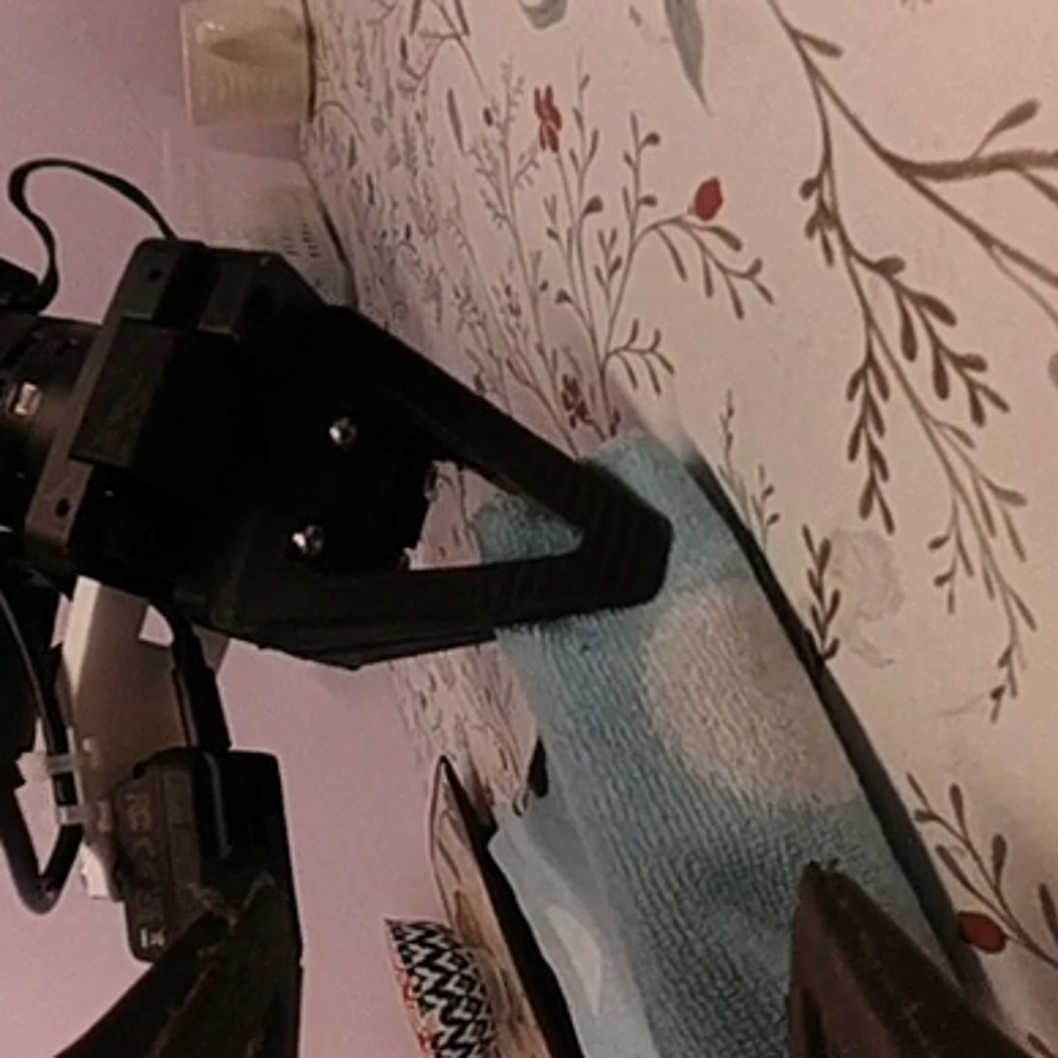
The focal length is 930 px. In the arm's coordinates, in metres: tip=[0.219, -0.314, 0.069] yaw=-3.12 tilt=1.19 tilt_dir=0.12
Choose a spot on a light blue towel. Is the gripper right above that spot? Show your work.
Light blue towel: pixel (702, 775)
Spot straight below the gripper: (994, 730)
Offset right in the picture ≈ -0.023 m
Offset up in the picture ≈ -0.016 m
Picture right, in the arm's axes = (cos(yaw), sin(yaw)) = (cos(-3.12), sin(-3.12)) = (-1.000, -0.022)
Picture up, in the arm's axes = (-sin(yaw), cos(yaw)) = (0.022, -1.000)
Move = offset right × picture right + offset up × picture up = -0.023 × (-1.000, -0.022) + (-0.016) × (0.022, -1.000) = (0.023, 0.017) m
New position = tip + move = (0.219, -0.314) + (0.023, 0.017) = (0.242, -0.297) m
Length of the move = √(0.023² + 0.017²) = 0.029 m
Lined up (within 0.02 m)? 0.029 ≥ 0.02, so no
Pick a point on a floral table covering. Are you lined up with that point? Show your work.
Floral table covering: pixel (944, 162)
Spot straight below the gripper: (994, 730)
Offset right in the picture ≈ -0.034 m
Offset up in the picture ≈ 0.069 m
Picture right, in the arm's axes = (cos(yaw), sin(yaw)) = (cos(-3.12), sin(-3.12)) = (-1.000, -0.022)
Picture up, in the arm's axes = (-sin(yaw), cos(yaw)) = (0.022, -1.000)
Move = offset right × picture right + offset up × picture up = -0.034 × (-1.000, -0.022) + 0.069 × (0.022, -1.000) = (0.036, -0.068) m
New position = tip + move = (0.219, -0.314) + (0.036, -0.068) = (0.255, -0.382) m
Length of the move = √(0.036² + (-0.068)²) = 0.077 m
Lined up (within 0.02 m)? 0.077 ≥ 0.02, so no
